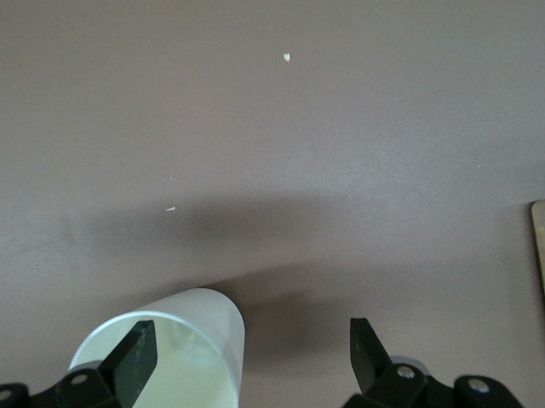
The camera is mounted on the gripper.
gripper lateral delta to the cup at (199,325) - left 0.024 m
